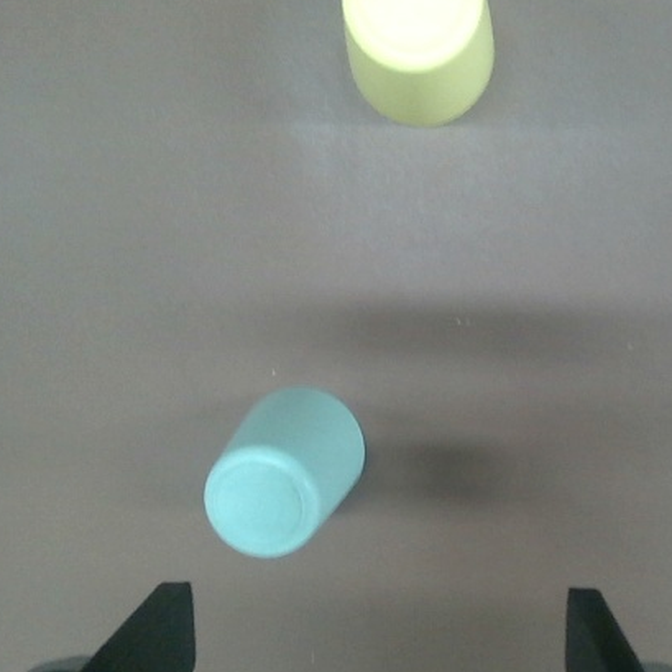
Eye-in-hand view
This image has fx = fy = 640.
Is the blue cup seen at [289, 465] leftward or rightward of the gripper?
Left, that's it.
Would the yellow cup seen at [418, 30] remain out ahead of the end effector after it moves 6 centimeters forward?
Yes.
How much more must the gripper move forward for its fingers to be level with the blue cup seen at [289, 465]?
About 13.3 centimeters along the axis.
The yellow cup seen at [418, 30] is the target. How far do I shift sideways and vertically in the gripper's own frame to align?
Move the gripper 0.8 centimeters to the right and 18.3 centimeters up.
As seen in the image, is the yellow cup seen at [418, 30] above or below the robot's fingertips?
The yellow cup seen at [418, 30] appears above the robot's fingertips in the image.
